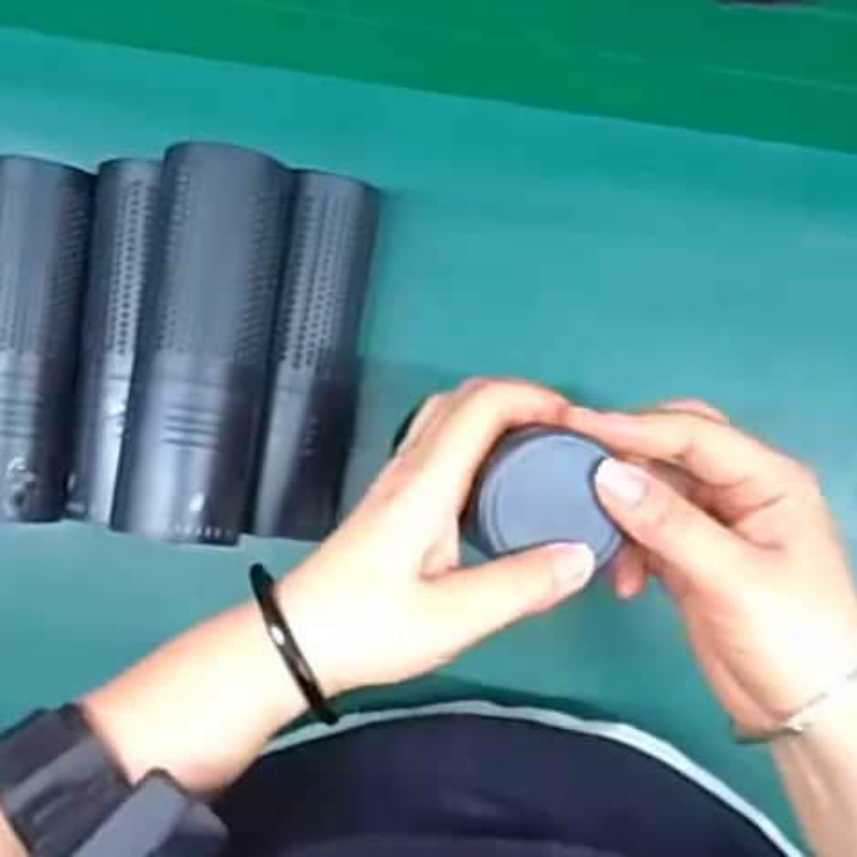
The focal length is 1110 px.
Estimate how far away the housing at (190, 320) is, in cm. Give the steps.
Endpoints: (234, 145), (175, 540)
Physical span ≈ 17.0 cm
Span in the image = √((234 - 175)² + (540 - 145)²) = 399 px
Distance = focal length · physical span / span in the image = 1110 · 17.0 / 399 = 47.3 cm
